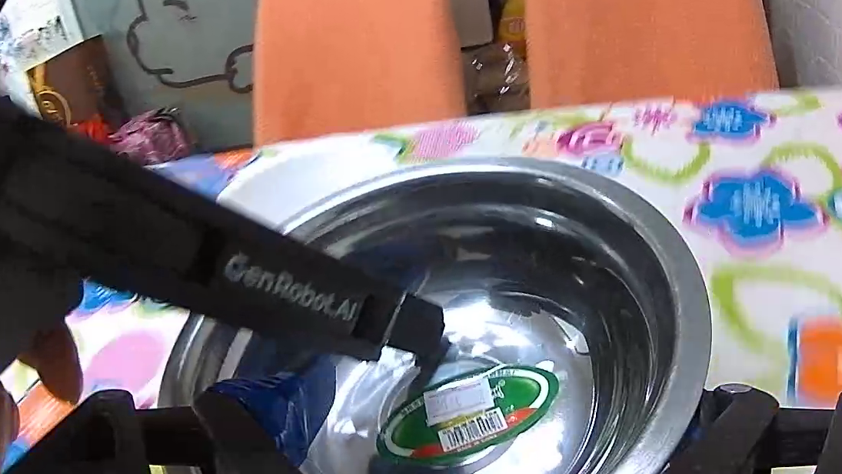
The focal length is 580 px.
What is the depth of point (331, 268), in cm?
10.0
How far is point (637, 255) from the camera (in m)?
0.13
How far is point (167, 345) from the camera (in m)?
0.29
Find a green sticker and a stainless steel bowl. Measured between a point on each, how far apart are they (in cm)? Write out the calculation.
Green sticker: at (478, 410), depth ≈ 14.3 cm
Stainless steel bowl: at (551, 267), depth ≈ 16.0 cm
Offset in the image plane ≈ 4.1 cm
Depth offset = 16.0 − 14.3 = 1.7 cm
Straight-line distance = √(offset in the image plane² + depth offset²) = √(4.1² + 1.7²) = 4.4 cm
